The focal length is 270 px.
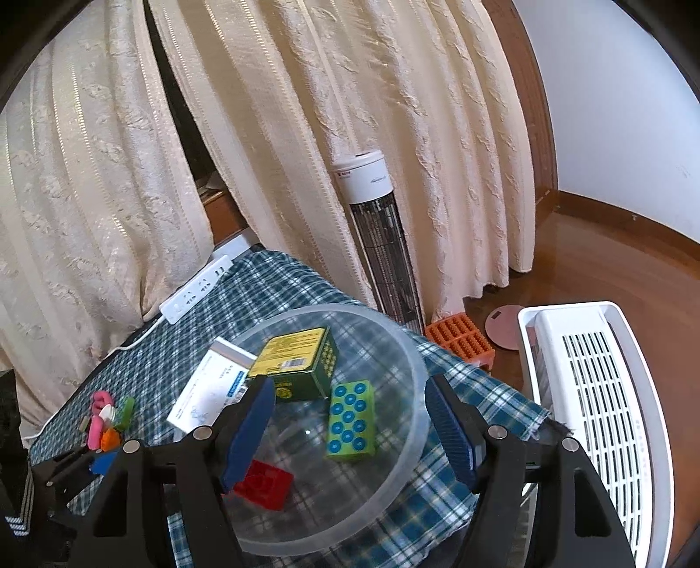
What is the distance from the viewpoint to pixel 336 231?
1.804 ft

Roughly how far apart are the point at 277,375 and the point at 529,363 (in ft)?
1.03

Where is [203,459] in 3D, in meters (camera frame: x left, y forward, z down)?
(0.044, 0.062, 0.045)

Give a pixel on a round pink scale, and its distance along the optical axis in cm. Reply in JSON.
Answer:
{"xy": [502, 328], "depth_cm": 105.5}

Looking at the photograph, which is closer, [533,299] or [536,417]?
[536,417]

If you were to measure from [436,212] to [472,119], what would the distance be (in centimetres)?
43.2

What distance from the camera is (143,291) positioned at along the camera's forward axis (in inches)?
19.08

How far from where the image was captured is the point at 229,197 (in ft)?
1.81

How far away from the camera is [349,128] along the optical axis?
58.0cm

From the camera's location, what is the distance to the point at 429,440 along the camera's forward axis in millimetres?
158

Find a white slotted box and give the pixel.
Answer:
(600, 393)

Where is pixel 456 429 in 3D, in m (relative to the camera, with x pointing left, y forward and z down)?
(-0.033, 0.075, 0.038)

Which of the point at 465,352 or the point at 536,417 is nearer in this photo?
the point at 536,417

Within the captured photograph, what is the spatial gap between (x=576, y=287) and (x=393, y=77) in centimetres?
131.6

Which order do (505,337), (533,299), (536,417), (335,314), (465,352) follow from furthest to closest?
(533,299) → (505,337) → (465,352) → (335,314) → (536,417)

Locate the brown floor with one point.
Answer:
(613, 253)

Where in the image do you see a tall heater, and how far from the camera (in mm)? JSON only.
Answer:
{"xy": [380, 236], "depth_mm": 630}

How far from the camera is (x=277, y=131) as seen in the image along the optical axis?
0.42 m

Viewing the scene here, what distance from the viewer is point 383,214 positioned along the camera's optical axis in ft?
1.95

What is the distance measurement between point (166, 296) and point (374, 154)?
1.706 ft

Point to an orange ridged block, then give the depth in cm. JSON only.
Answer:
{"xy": [460, 341], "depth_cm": 96.5}

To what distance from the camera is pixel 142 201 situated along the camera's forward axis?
0.35 meters
